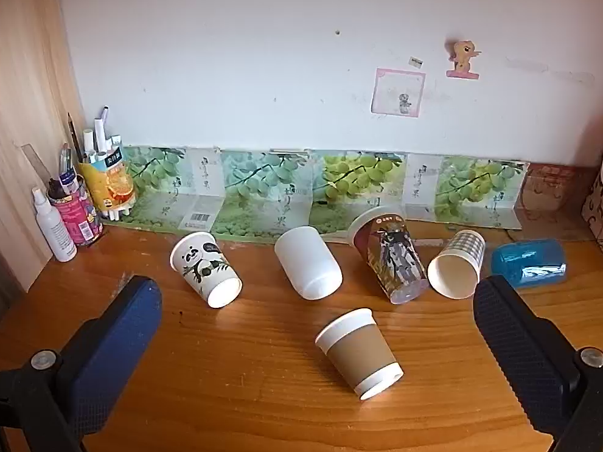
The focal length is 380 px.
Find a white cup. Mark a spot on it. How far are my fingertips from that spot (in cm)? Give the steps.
Where the fingertips would meet: pixel (313, 268), depth ≈ 13.1 cm
White cup: pixel (308, 262), depth ≈ 46.4 cm
Ahead = object depth - fingertip depth = 46.4 - 13.1 = 33.3 cm
Right of the fingertips ≈ -0.6 cm
Down from the fingertips ≈ 8.0 cm
Total distance = sqrt(ahead^2 + right^2 + down^2) = sqrt(33.3^2 + (-0.6)^2 + 8.0^2) = 34.3 cm
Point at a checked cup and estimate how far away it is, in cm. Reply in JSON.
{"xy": [459, 265], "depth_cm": 45.4}
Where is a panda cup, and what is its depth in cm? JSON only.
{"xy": [205, 270], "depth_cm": 44.3}
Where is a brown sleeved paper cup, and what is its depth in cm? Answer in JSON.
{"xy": [360, 353], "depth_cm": 34.6}
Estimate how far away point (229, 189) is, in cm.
65.5
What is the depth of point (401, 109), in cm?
54.6
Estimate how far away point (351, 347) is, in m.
0.352
